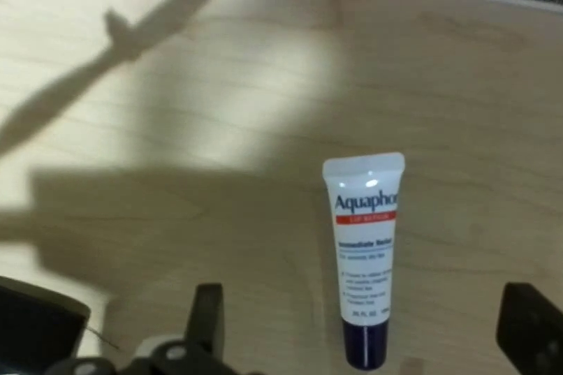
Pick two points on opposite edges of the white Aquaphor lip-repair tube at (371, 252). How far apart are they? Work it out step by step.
Physical size ≈ 8.4 cm
Edges: (362, 156), (383, 363)
Size in the image = √((383 - 362)² + (363 - 156)²) = 208 px
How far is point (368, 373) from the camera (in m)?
0.225
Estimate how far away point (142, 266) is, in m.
0.210
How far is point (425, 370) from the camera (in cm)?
22.3
